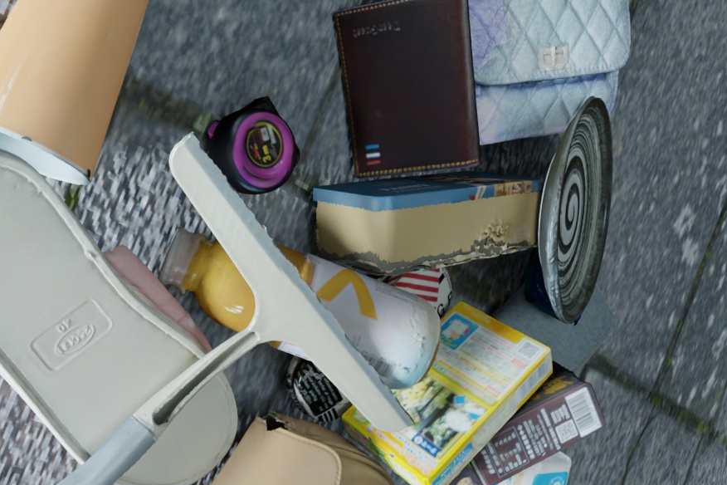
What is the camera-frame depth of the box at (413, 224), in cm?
56.7
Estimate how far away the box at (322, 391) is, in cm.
58.6
